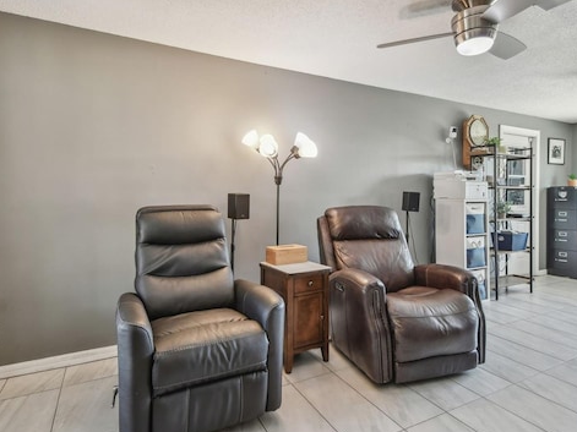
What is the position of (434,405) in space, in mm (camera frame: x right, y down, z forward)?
(844, 1092, 2043)

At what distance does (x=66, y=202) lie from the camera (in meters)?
2.44

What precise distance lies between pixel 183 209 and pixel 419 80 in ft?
8.96

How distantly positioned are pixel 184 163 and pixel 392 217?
1.85 metres

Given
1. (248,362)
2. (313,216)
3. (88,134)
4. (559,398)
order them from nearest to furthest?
(248,362) < (559,398) < (88,134) < (313,216)

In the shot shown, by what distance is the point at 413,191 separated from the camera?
13.3 ft

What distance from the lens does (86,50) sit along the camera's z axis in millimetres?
2448

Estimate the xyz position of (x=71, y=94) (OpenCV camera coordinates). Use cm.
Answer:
(-155, -87, 242)

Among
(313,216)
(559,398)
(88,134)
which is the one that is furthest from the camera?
(313,216)

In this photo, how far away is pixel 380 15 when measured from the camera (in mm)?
2168

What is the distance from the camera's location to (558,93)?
3.91 metres

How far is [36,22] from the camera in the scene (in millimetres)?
2303

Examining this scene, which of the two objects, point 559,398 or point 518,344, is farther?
point 518,344

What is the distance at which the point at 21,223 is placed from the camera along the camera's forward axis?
234cm

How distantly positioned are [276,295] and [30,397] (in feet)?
5.34

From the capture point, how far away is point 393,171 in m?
3.93

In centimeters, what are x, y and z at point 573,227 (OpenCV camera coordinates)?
(420, 15, 506)

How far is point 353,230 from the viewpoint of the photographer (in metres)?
2.89

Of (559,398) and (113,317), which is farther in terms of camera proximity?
(113,317)

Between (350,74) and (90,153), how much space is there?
7.91 feet

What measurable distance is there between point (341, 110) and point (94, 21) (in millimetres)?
2261

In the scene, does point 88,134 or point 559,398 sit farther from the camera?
point 88,134

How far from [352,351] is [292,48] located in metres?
2.35
